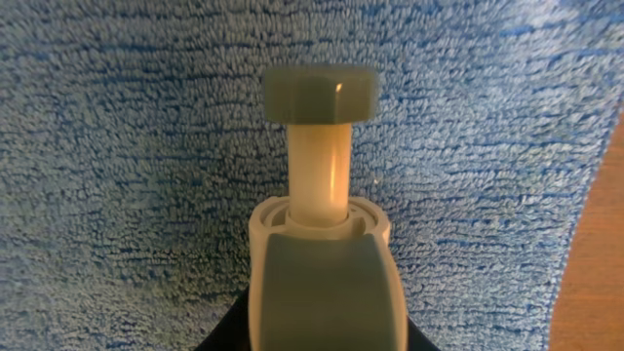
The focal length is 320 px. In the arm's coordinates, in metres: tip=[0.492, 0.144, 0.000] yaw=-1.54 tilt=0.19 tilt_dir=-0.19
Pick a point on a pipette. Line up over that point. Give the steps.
Pipette: at (322, 195)
Where the gripper would land: (306, 283)
Gap right in the picture ≈ 0.004 m
Gap up in the picture ≈ 0.037 m
Picture right, in the arm's axes = (cos(yaw), sin(yaw)) = (cos(-1.54), sin(-1.54)) = (0.031, -1.000)
Picture up, in the arm's axes = (-sin(yaw), cos(yaw)) = (1.000, 0.031)
Move = gap right * picture right + gap up * picture up = 0.004 * (0.031, -1.000) + 0.037 * (1.000, 0.031) = (0.037, -0.003) m
Goal = tip + move = (0.492, 0.144) + (0.037, -0.003) = (0.529, 0.141) m
Distance to move = sqrt(0.037^2 + (-0.003)^2) = 0.037 m
Already lined up (within 0.02 m)? 0.037 >= 0.02, so no
